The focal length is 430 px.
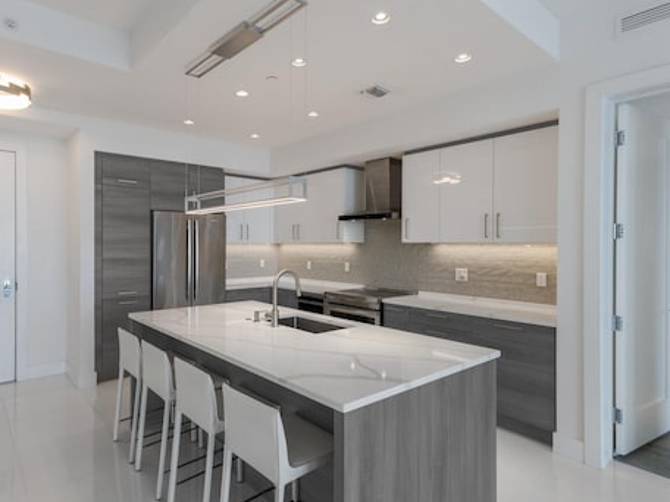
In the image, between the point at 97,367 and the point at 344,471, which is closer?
the point at 344,471

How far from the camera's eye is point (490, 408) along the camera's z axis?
227 cm

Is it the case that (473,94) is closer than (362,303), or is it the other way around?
(473,94)

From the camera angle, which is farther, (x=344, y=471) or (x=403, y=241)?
(x=403, y=241)

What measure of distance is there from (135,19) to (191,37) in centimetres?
62

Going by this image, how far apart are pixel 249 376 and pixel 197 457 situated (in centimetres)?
89

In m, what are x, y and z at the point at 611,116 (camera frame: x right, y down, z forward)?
(1.77, -0.88, 2.99)

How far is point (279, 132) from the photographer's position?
15.9 ft

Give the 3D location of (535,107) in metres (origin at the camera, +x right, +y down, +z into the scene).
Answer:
(1.41, -1.03, 3.22)

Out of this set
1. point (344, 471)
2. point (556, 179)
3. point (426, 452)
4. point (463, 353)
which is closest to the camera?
point (344, 471)

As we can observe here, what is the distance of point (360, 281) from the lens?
5387 mm

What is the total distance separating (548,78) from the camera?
3147mm

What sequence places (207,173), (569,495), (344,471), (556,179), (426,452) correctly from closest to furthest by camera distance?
(344,471) → (426,452) → (569,495) → (556,179) → (207,173)

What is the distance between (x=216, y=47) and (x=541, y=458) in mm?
3362

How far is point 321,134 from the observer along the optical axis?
4955 mm

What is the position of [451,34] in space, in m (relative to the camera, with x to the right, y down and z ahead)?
(0.68, -1.29, 2.62)

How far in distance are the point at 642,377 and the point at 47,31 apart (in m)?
4.64

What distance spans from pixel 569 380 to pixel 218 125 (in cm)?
383

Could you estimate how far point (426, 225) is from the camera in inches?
167

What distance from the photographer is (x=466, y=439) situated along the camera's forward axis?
6.95 ft

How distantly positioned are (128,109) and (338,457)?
3603mm

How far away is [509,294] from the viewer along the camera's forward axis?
403 centimetres

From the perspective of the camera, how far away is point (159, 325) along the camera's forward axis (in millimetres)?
2777
